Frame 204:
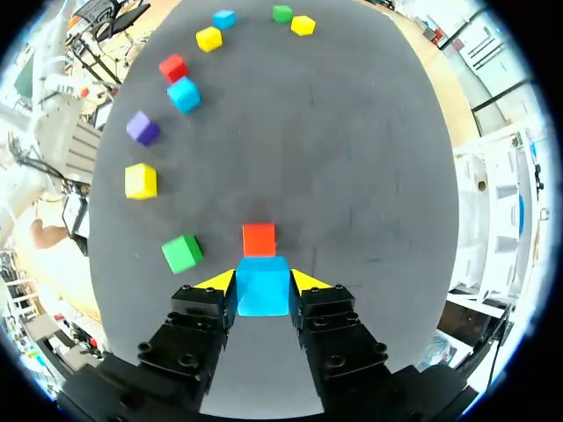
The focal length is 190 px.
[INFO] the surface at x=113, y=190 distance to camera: 8 in.
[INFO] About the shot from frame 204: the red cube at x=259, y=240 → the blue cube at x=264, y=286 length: 3 in.
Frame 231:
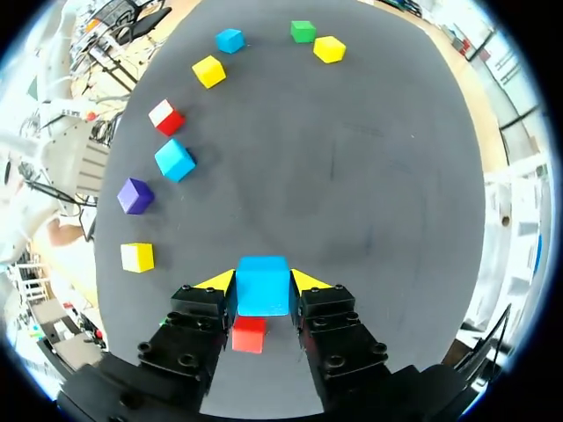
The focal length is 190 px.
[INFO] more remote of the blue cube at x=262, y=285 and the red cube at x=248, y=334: The red cube.
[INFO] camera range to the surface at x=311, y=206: 7 in.
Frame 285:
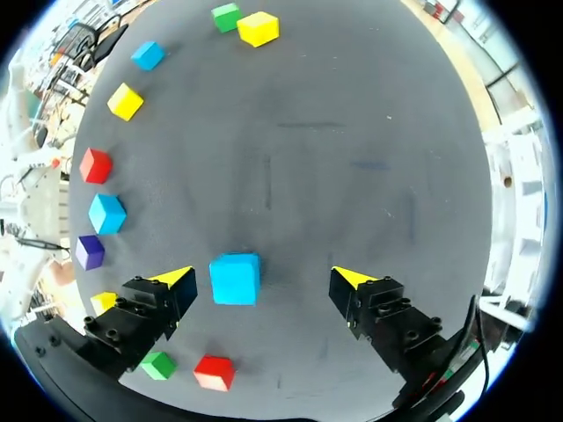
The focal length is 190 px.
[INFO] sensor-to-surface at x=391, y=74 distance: 5 in.
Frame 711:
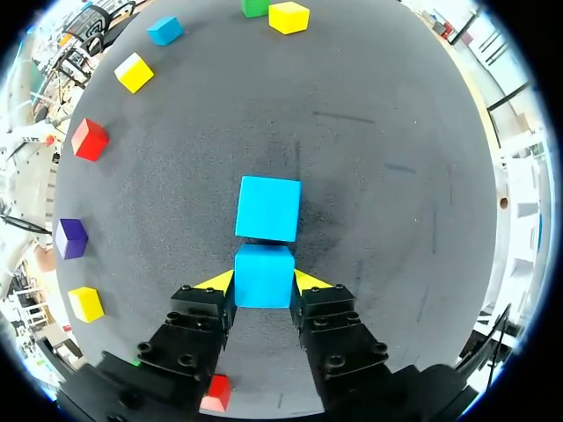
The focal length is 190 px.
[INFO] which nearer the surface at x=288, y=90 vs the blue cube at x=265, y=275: The blue cube at x=265, y=275.
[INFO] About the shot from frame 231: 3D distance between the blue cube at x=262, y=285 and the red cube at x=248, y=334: 3 in.
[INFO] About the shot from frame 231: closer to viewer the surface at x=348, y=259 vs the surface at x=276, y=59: The surface at x=348, y=259.
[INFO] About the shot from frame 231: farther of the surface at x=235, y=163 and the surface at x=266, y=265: The surface at x=235, y=163.
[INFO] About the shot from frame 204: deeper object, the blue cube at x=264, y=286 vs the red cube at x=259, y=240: The red cube.
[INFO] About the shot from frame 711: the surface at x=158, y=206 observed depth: 5 in.
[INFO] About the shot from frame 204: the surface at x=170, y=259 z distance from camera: 7 in.
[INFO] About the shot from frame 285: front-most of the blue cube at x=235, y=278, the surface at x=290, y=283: The blue cube at x=235, y=278.
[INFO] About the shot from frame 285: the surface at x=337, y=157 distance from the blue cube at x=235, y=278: 5 in.
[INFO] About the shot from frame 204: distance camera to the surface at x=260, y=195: 8 in.
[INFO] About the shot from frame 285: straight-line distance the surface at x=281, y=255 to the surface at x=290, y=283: 1 in.
